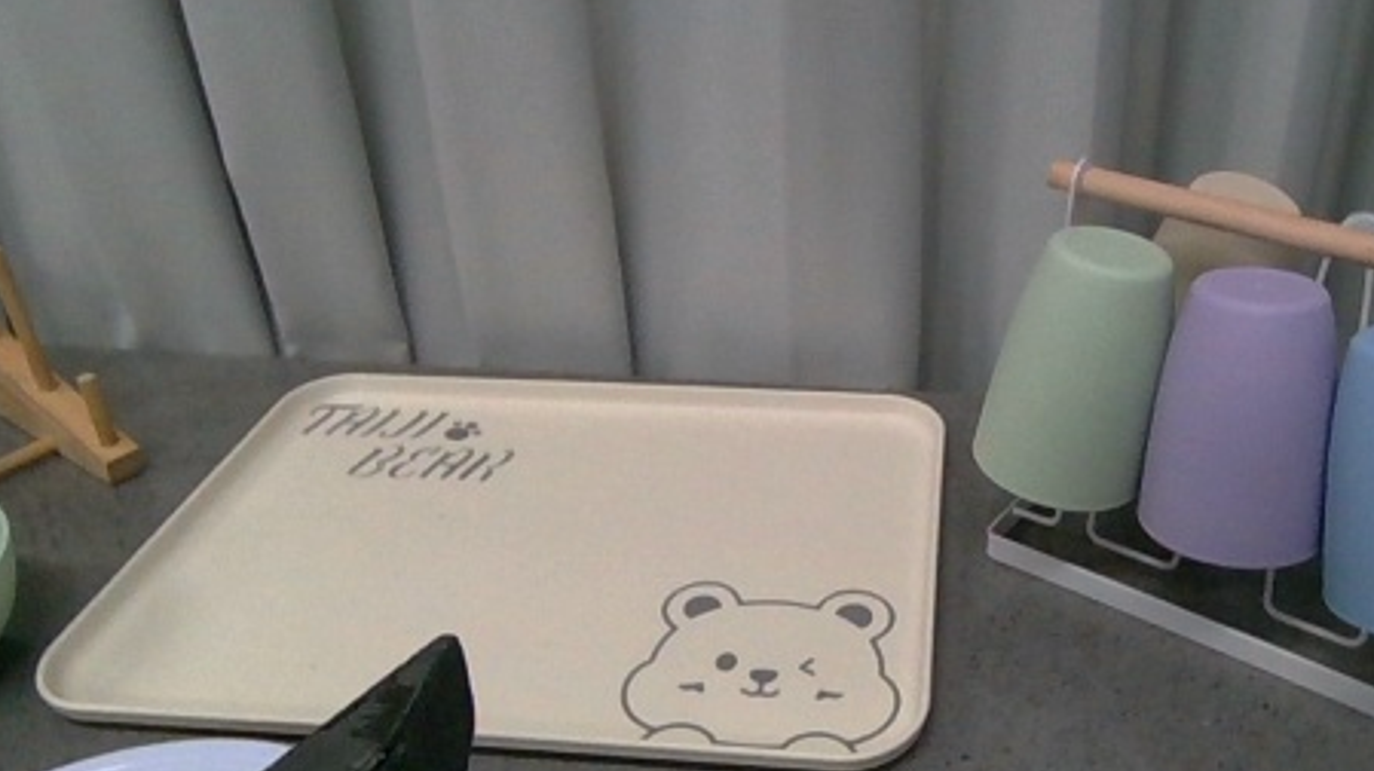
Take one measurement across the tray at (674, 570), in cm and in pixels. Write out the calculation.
True size ≈ 38.0 cm
Opposite edges: (145, 545), (931, 587)
Apparent size = sqrt((931 - 145)^2 + (587 - 545)^2) = 787 px
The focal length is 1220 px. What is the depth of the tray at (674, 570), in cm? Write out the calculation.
Distance from the camera = focal length * true size / apparent size = 1220 * 38.0 / 787 = 58.9 cm
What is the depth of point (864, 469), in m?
0.654
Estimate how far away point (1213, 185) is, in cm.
60.1
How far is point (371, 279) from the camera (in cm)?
73.4
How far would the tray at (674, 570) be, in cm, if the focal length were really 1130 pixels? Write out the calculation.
Distance from the camera = focal length * true size / apparent size = 1130 * 38.0 / 787 = 54.6 cm
